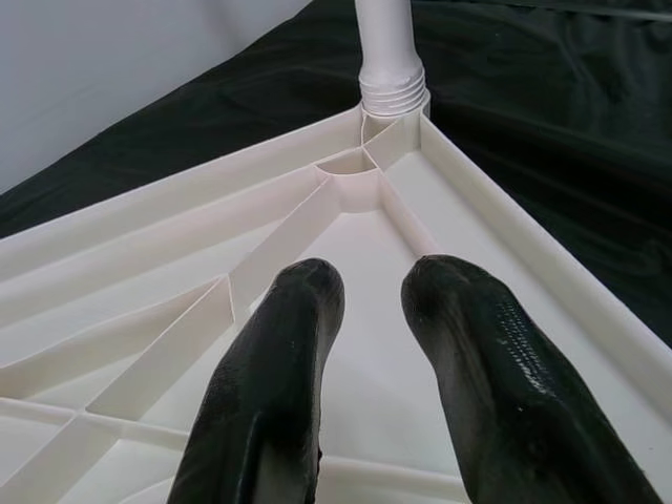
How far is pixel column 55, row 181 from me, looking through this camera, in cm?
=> Estimated at 39.7 centimetres.
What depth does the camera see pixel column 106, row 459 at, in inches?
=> That's 7.5 inches.
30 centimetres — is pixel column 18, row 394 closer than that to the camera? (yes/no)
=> yes
